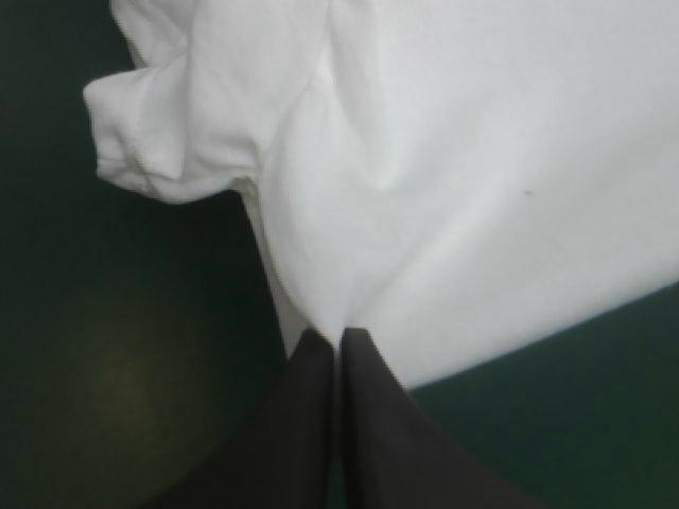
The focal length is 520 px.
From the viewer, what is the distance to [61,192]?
19.9 centimetres

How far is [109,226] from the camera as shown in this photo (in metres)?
0.20

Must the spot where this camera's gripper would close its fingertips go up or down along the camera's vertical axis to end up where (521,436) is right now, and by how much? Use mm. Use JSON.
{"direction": "down", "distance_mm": 48}

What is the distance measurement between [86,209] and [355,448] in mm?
161

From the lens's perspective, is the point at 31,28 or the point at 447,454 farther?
the point at 31,28

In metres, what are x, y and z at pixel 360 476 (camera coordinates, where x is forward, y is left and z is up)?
(0.068, -0.003, -0.032)

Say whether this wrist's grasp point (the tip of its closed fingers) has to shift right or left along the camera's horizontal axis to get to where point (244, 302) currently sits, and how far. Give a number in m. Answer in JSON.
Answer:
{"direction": "left", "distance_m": 0.036}

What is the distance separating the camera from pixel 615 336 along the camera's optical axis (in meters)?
0.20

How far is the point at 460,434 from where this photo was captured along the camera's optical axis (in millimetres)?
201

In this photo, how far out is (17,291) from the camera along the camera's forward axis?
0.651 ft

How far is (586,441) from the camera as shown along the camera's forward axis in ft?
0.67

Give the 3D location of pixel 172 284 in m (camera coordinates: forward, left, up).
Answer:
(0.201, 0.062, -0.022)

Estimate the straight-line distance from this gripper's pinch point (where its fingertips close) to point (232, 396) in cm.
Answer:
9.9

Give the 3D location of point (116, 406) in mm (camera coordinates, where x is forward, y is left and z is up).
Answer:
(201, 83, -68)

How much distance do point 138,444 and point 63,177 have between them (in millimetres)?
105

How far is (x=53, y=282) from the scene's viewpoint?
199mm

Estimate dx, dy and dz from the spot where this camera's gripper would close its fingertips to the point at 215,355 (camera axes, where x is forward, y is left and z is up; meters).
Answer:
(0.082, 0.047, -0.017)

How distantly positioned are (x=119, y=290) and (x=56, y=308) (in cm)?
2.4

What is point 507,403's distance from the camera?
201mm

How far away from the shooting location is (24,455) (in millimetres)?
199

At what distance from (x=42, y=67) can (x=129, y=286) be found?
0.290 ft

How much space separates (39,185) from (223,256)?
0.239 ft

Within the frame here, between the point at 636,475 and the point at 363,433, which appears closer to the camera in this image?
the point at 363,433

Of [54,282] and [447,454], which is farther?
[54,282]
